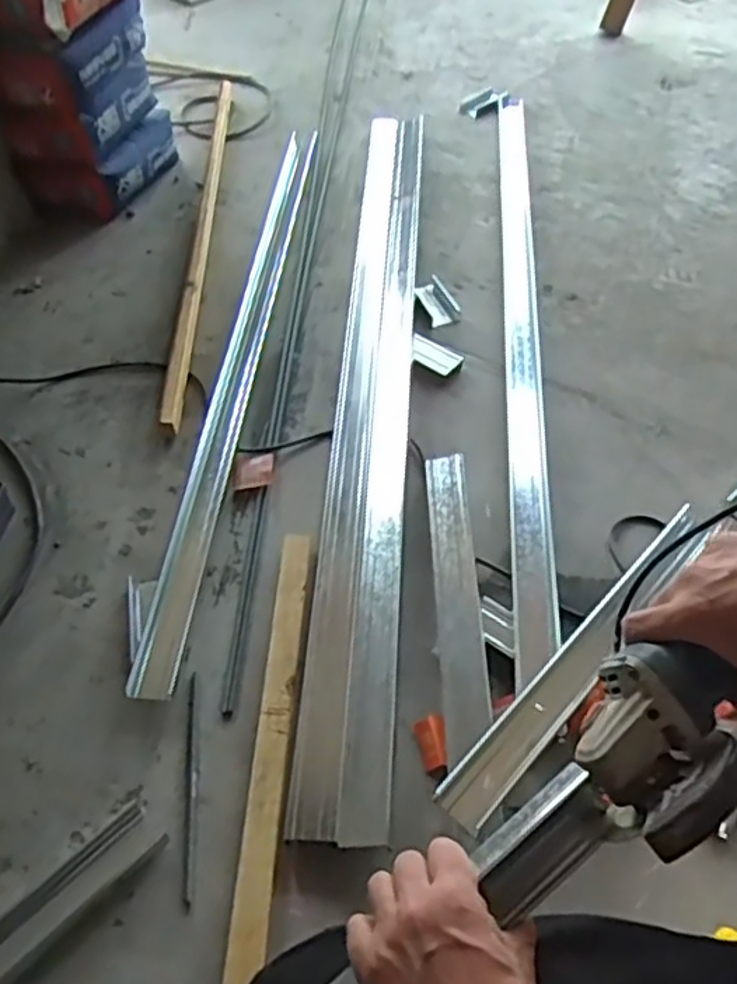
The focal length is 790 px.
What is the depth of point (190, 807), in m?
0.78
